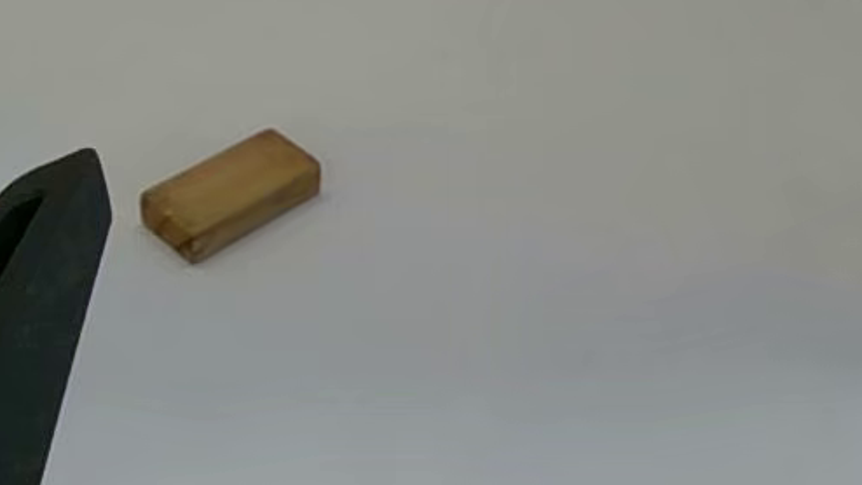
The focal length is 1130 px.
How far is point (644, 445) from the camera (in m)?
0.338
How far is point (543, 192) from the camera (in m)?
0.429
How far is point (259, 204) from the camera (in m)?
0.394
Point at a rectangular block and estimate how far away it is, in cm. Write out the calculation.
Pixel: (232, 192)
Endpoints: (157, 234), (307, 151)
Size in the image = √((307 − 157)² + (234 − 151)²) = 171 px
Actual size ≈ 6.3 cm
Distance = focal length × actual size ÷ size in the image = 1130 × 6.3 ÷ 171 = 41.6 cm
